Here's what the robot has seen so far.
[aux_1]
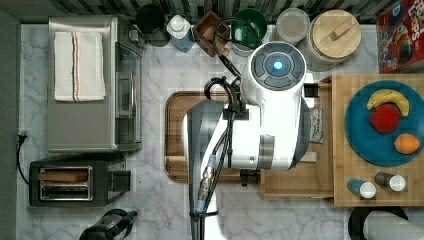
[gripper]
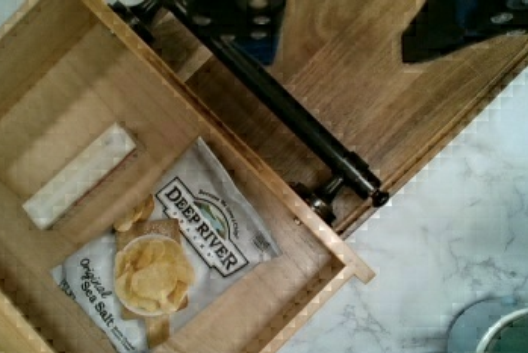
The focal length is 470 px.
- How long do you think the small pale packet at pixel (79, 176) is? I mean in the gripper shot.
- Best guess, 120 millimeters.
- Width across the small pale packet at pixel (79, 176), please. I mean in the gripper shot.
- Looks like 30 millimeters.
